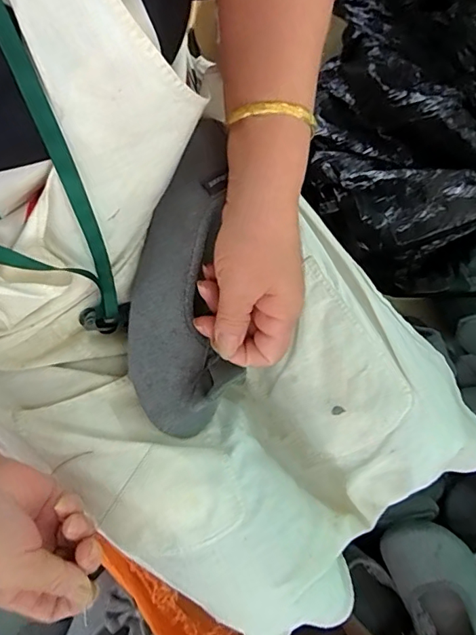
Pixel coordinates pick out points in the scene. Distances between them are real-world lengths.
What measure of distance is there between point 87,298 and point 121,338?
0.179ft

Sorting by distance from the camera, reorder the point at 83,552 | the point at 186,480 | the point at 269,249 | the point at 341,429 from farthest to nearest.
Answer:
the point at 341,429
the point at 186,480
the point at 83,552
the point at 269,249

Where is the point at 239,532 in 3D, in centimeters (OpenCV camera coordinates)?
(0.1, 16.2, 36.4)

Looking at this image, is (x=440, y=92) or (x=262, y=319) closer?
(x=262, y=319)

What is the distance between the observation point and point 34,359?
368mm

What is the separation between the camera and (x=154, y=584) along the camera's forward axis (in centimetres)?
50.6

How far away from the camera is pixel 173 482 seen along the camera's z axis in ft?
1.175

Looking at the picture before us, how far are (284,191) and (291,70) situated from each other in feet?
0.241

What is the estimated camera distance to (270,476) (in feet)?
1.324

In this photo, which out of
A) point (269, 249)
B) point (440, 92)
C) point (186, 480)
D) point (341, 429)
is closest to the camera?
point (269, 249)

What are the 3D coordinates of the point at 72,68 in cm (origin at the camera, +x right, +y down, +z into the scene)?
(-6.8, -10.2, 19.2)

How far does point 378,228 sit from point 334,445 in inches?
14.01

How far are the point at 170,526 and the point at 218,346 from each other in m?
0.144

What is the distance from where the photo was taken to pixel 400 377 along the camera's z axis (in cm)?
39.1

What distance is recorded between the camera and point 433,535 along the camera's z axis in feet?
1.847

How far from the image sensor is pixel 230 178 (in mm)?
324

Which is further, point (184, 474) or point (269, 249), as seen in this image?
point (184, 474)

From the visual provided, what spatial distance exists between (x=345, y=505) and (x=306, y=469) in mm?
45

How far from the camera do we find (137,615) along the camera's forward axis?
0.549 metres

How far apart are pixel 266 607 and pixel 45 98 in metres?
0.367

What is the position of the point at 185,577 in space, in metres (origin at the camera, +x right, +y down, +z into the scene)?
(-0.041, 0.204, 0.378)

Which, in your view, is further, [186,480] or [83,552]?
[186,480]

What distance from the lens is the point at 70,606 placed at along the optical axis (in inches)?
13.16
